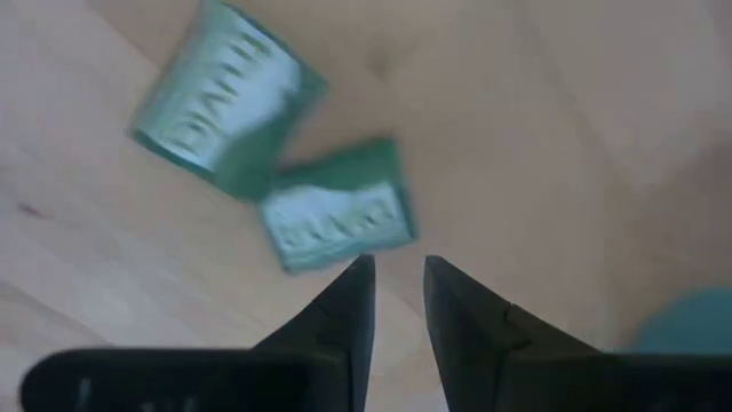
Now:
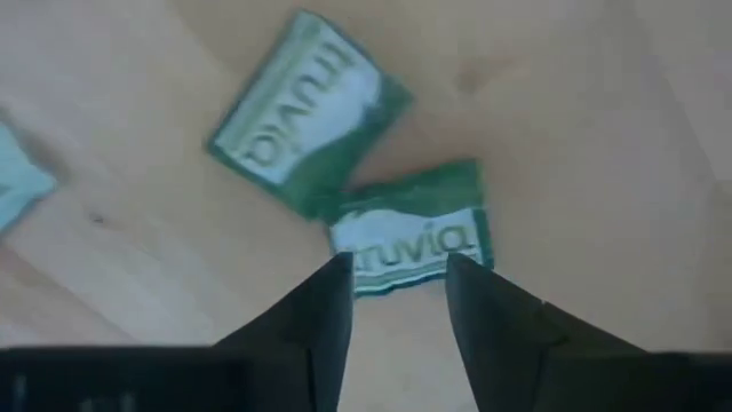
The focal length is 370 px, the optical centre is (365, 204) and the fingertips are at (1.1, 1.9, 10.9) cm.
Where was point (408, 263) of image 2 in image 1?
[336, 235]
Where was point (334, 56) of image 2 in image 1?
[250, 46]
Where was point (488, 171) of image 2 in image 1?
[405, 151]
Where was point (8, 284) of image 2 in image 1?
out of view
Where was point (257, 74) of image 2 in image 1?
[175, 63]
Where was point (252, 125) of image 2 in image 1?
[174, 111]
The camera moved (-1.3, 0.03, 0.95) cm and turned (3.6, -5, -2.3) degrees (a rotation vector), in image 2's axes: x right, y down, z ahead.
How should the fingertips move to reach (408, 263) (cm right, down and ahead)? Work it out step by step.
Same point in image 1: (336, 235)
Lens distortion: small
Without the rotation = (336, 235) rotated by (-3.6, 5, 2.3) degrees = (367, 258)
Disparity in x = 367 - 408 = -41 px
Pixels from centre = 367 - 365 = 2 px
Depth = (focal length × move right - pixels from centre × move ahead) / disparity = (370 × (-1.3) - 2 × 0.95) / (-41) = (-481 - 1.9) / (-41) = -482.9 / (-41) = 11.8 cm
Right of the camera = (x - centre x) × depth / focal length = (408 - 365) × 11.8 / 370 = 1.4 cm
Down from the camera = (y - centre y) × depth / focal length = (263 - 204) × 11.8 / 370 = 1.9 cm
From the fingertips = (right, down, depth) - fingertips = (1.4, 1.9, 11.8) - (1.1, 1.9, 10.9) = (0.3, 0.0, 0.9) cm
If I closed now, would that point be between the fingertips? maybe
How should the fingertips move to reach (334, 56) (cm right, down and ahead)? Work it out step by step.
Same point in image 1: (250, 46)
Lens distortion: small
Without the rotation = (250, 46) rotated by (-3.6, 5, 2.3) degrees = (293, 72)
Disparity in x = 293 - 334 = -41 px
Pixels from centre = 293 - 365 = -72 px
Depth = (focal length × move right - pixels from centre × move ahead) / disparity = (370 × (-1.3) - (-72) × 0.95) / (-41) = (-481 - (-68.4)) / (-41) = -412.6 / (-41) = 10.1 cm
Right of the camera = (x - centre x) × depth / focal length = (334 - 365) × 10.1 / 370 = -0.8 cm
Down from the camera = (y - centre y) × depth / focal length = (56 - 204) × 10.1 / 370 = -4.0 cm
From the fingertips = (right, down, depth) - fingertips = (-0.8, -4.0, 10.1) - (1.1, 1.9, 10.9) = (-1.9, -5.9, -0.8) cm
If I closed now, would that point be between the fingertips? no
